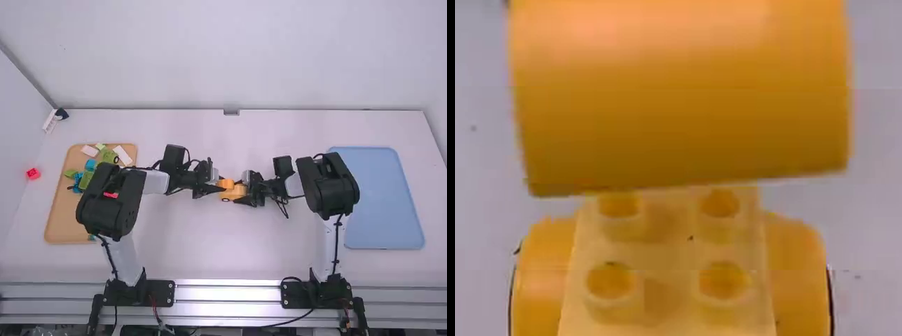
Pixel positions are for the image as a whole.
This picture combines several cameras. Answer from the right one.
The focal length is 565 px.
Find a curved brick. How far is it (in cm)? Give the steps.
Position in the image: (680, 68)
Opposite edges: (508, 43), (845, 14)
Apparent size = √((845 - 508)² + (43 - 14)²) = 338 px
Real size ≈ 3.1 cm
Distance from the camera = focal length × real size / apparent size = 565 × 3.1 / 338 = 5.2 cm
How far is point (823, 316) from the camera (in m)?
0.095
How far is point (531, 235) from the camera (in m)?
0.102
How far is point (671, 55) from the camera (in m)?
0.052
